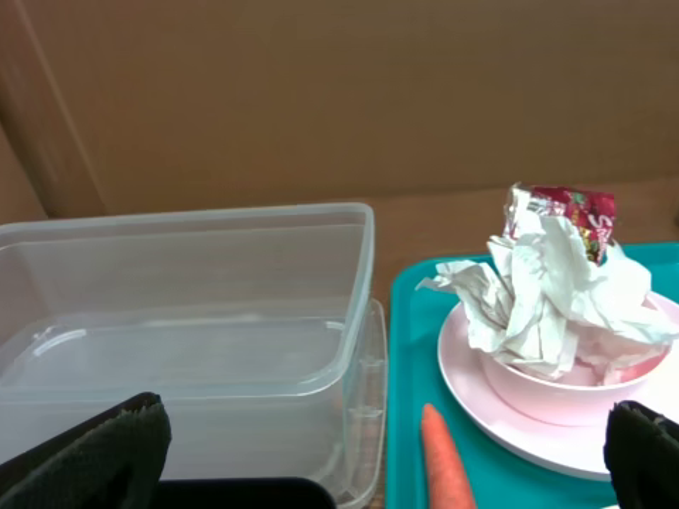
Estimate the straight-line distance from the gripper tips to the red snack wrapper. roughly 253 mm
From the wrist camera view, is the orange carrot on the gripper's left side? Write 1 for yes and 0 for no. 0
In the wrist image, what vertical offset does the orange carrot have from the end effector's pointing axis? down: 134 mm
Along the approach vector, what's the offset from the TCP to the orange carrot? roughly 88 mm
